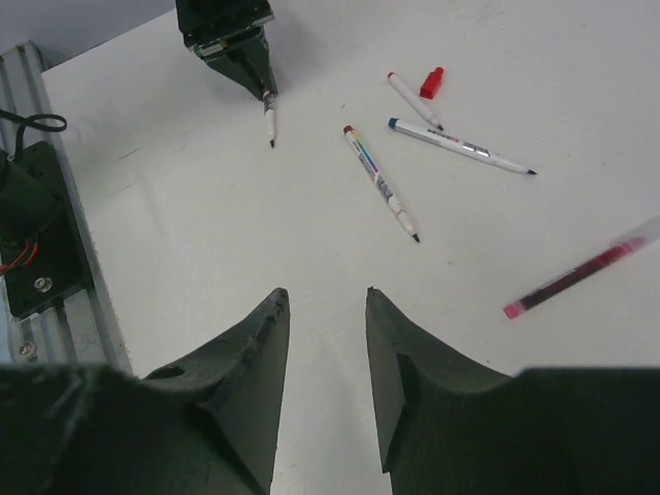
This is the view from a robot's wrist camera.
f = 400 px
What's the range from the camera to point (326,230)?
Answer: Roughly 33.9 centimeters.
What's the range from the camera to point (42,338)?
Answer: Roughly 33.4 centimeters.
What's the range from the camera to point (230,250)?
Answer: Roughly 34.4 centimeters.
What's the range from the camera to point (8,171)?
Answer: Roughly 33.3 centimeters.
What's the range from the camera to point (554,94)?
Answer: Roughly 36.8 centimeters.
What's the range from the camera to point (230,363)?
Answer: Roughly 7.9 centimeters.
